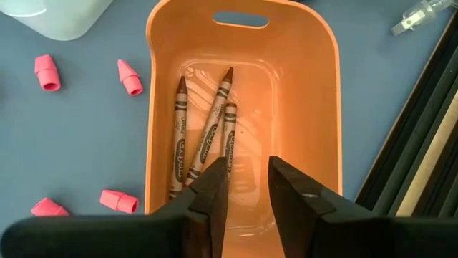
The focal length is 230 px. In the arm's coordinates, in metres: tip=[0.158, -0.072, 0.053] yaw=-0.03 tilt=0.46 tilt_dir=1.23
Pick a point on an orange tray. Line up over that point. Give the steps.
Orange tray: at (161, 107)
Spot straight below the gripper: (230, 159)
Error right in the image ~ -0.046 m
Error up in the image ~ 0.034 m
Image right, in the arm's axes = (cos(yaw), sin(yaw)) = (cos(-0.03), sin(-0.03)) = (1.000, -0.030)
Image up, in the arm's axes = (-sin(yaw), cos(yaw)) = (0.030, 1.000)
Move = error right * image right + error up * image up = -0.046 * (1.000, -0.030) + 0.034 * (0.030, 1.000) = (-0.045, 0.035) m
New position = tip + move = (0.158, -0.072) + (-0.045, 0.035) = (0.113, -0.037) m
Length of the move = sqrt((-0.045)**2 + 0.035**2) = 0.057 m
Lined up to begin with (within 0.02 m)? 0.057 >= 0.02, so no
